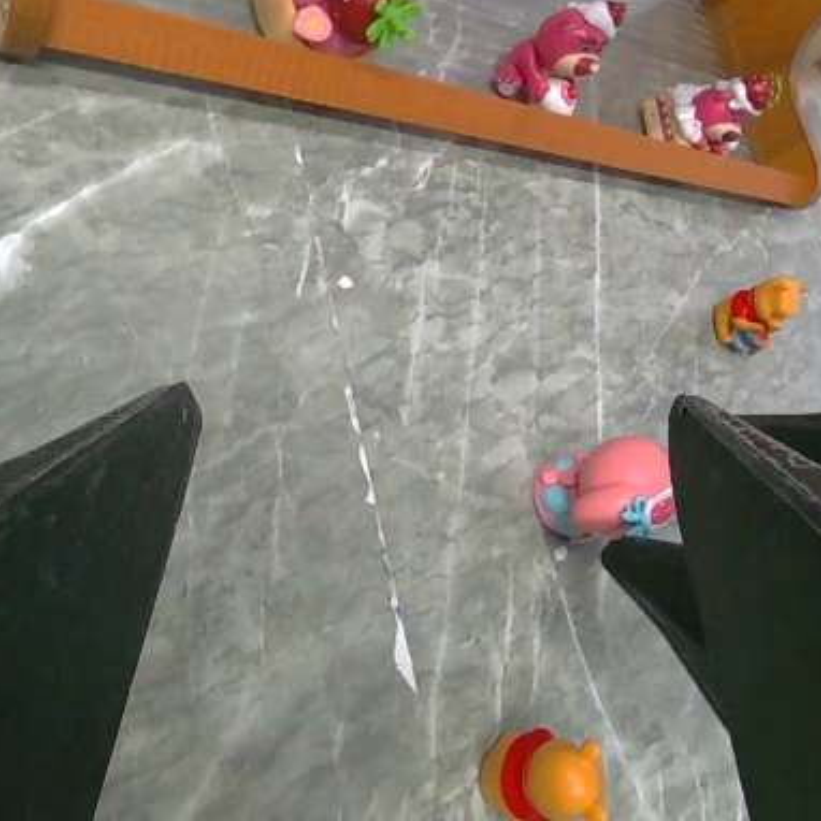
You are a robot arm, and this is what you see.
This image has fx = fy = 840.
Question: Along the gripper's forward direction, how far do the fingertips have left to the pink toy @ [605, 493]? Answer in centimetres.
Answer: About 6.8 cm

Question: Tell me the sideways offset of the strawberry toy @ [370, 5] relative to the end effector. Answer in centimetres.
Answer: 3.2 cm left

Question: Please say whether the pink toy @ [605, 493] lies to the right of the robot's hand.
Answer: Yep

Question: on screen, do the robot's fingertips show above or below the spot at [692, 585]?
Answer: Above

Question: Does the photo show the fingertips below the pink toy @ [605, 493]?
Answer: Nope

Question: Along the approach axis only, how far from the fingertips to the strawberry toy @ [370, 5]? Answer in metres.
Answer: About 0.213 m

